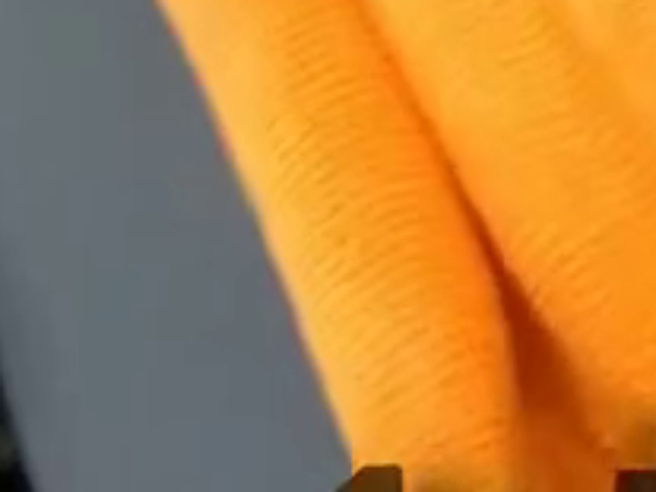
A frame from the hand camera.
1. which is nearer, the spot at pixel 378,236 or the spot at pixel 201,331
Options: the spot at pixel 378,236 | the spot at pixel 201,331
the spot at pixel 378,236
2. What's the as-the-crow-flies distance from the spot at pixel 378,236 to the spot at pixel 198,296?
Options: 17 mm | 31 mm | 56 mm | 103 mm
103 mm
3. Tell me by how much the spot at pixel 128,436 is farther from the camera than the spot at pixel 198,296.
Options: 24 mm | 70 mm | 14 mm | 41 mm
41 mm
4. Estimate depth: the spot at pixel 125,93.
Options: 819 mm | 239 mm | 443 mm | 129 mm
239 mm
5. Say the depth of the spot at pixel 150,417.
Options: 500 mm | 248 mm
248 mm
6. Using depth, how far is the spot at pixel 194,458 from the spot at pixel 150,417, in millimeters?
24 mm
